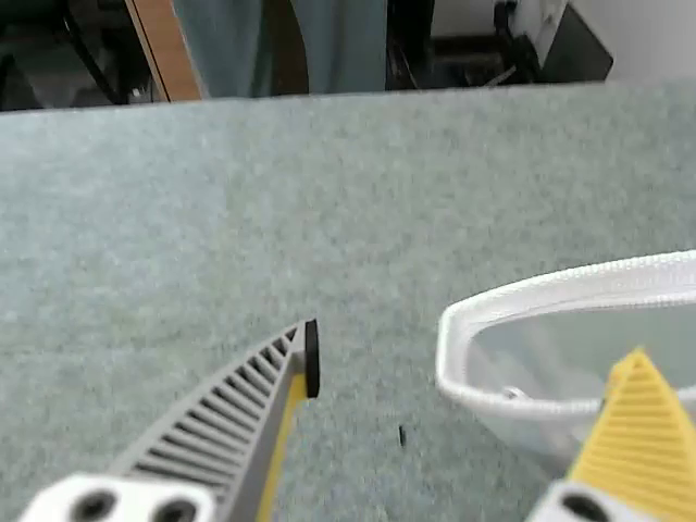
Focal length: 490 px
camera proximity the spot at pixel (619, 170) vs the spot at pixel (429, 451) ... the spot at pixel (429, 451)
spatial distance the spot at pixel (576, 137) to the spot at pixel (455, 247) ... 18.5 centimeters
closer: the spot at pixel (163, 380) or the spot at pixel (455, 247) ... the spot at pixel (163, 380)
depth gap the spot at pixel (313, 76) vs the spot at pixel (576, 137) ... 54.4 centimeters
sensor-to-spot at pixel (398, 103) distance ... 51.9 centimeters
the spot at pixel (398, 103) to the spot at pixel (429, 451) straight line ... 34.7 centimeters
